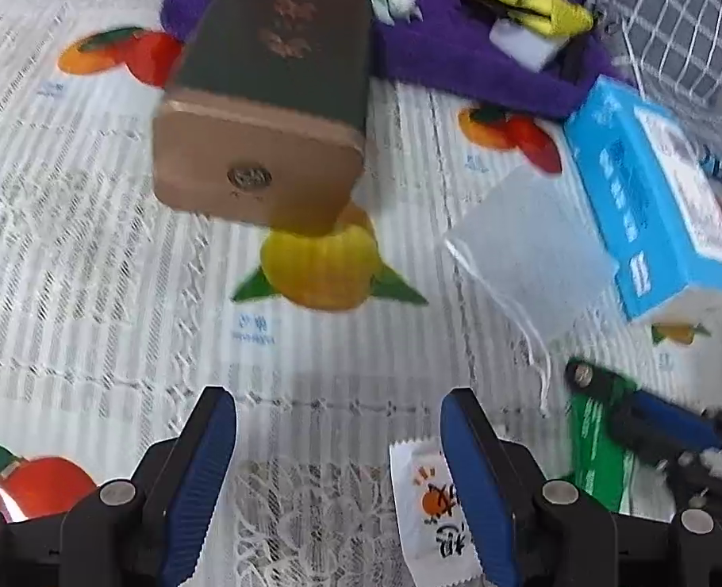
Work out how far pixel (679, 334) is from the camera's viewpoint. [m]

Roughly 0.279 m.

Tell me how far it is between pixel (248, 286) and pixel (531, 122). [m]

Roughly 0.239 m.

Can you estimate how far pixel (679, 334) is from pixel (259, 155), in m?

Roughly 0.287 m.

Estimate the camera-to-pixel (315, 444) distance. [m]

Roughly 0.177 m.

